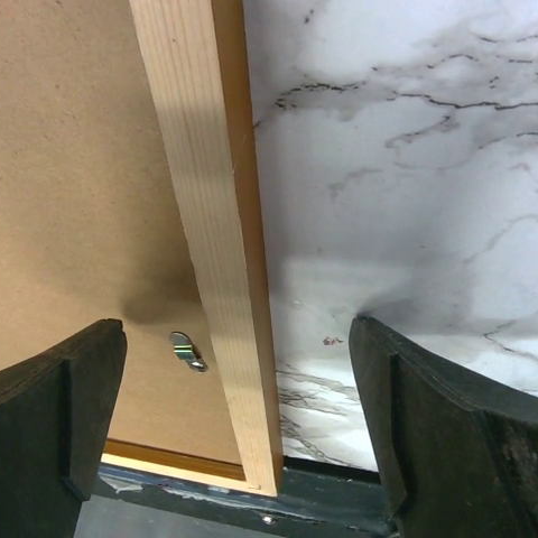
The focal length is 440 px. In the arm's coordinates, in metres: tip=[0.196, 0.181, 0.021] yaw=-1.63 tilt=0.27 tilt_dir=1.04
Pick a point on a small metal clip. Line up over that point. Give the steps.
Small metal clip: pixel (183, 346)
Spot straight below the gripper: (237, 329)
Offset right in the picture ≈ -0.025 m
Offset up in the picture ≈ -0.027 m
Picture right, in the arm's axes = (cos(yaw), sin(yaw)) = (cos(-1.63), sin(-1.63)) = (-0.059, -0.998)
Picture up, in the arm's axes = (-sin(yaw), cos(yaw)) = (0.998, -0.059)
Move = offset right · picture right + offset up · picture up = -0.025 · (-0.059, -0.998) + (-0.027) · (0.998, -0.059) = (-0.025, 0.027) m
Target = tip + move = (0.196, 0.181) + (-0.025, 0.027) = (0.171, 0.208) m
Distance to move = √((-0.025)² + 0.027²) = 0.037 m
Lined up before the move (within 0.02 m)? 0.037 ≥ 0.02, so no
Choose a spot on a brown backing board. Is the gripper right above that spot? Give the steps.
Brown backing board: pixel (36, 218)
Spot straight below the gripper: (237, 329)
Offset right in the picture ≈ -0.068 m
Offset up in the picture ≈ 0.032 m
Picture right, in the arm's axes = (cos(yaw), sin(yaw)) = (cos(-1.63), sin(-1.63)) = (-0.059, -0.998)
Picture up, in the arm's axes = (-sin(yaw), cos(yaw)) = (0.998, -0.059)
Move = offset right · picture right + offset up · picture up = -0.068 · (-0.059, -0.998) + 0.032 · (0.998, -0.059) = (0.036, 0.066) m
Target = tip + move = (0.196, 0.181) + (0.036, 0.066) = (0.232, 0.247) m
Distance to move = √(0.036² + 0.066²) = 0.075 m
Lined up (within 0.02 m)? 0.075 ≥ 0.02, so no
